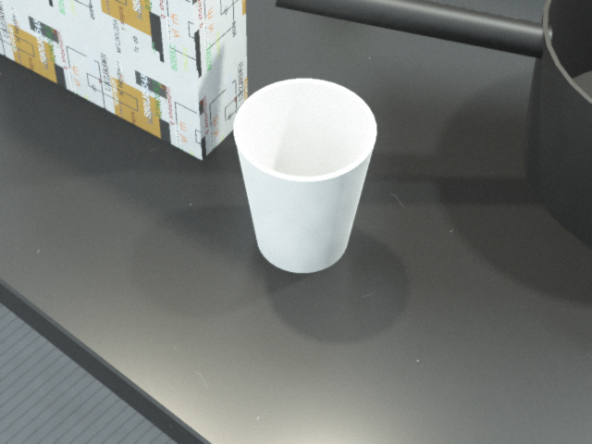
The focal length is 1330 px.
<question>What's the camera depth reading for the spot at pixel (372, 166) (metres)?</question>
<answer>0.908</answer>
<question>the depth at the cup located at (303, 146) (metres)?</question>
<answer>0.849</answer>
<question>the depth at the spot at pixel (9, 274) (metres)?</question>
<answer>0.844</answer>
